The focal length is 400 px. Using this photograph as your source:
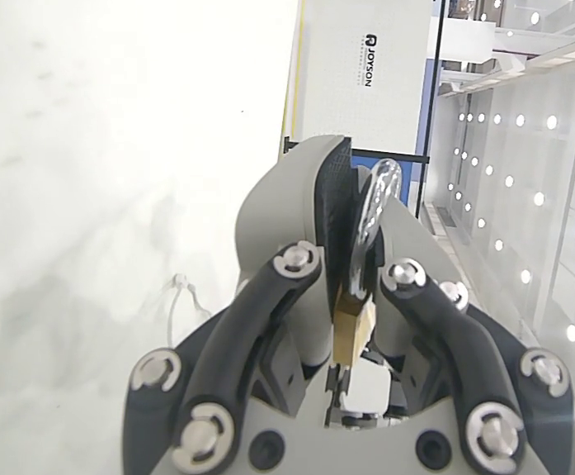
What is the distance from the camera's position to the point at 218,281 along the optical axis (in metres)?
0.50

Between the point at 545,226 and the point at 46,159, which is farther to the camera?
the point at 545,226

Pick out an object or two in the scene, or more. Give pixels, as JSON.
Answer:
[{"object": "shackle", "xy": [372, 223]}]

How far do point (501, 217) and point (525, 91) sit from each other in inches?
111.32

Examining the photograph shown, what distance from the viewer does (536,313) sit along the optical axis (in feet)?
24.24

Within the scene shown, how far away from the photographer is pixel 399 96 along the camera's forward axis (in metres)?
2.86

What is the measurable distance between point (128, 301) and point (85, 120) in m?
0.14

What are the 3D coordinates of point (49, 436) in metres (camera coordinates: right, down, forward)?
(-0.138, 0.115, 0.266)

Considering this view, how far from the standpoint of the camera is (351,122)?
3.06 meters

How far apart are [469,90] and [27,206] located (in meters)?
10.11

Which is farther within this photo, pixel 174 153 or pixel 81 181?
pixel 174 153

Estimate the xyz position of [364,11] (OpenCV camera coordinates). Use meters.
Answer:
(0.543, -1.668, 2.675)

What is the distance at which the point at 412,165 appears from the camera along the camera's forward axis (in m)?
3.05

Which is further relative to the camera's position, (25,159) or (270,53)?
(270,53)

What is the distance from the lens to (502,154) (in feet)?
26.50

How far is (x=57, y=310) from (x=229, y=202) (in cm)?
25.1

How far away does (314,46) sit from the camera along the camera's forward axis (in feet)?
9.51

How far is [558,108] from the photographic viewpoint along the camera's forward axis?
652.9 centimetres
